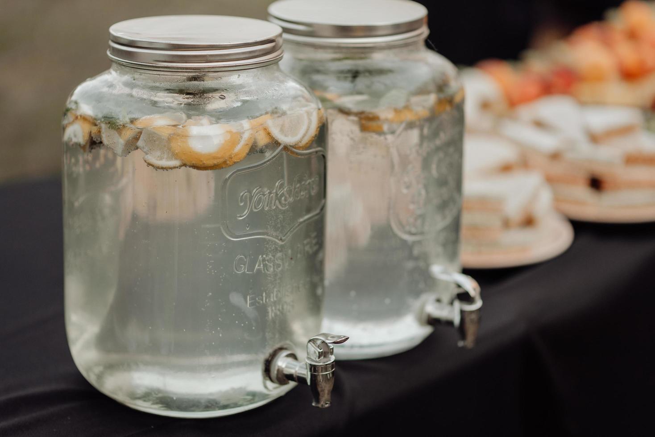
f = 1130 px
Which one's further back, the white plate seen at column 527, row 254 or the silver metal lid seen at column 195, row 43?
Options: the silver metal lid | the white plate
the white plate
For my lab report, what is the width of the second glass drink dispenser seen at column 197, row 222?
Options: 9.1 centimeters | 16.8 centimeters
16.8 centimeters
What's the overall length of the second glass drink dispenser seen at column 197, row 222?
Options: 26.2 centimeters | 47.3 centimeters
26.2 centimeters
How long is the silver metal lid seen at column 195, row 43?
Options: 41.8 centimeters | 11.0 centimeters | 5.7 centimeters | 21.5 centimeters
11.0 centimeters
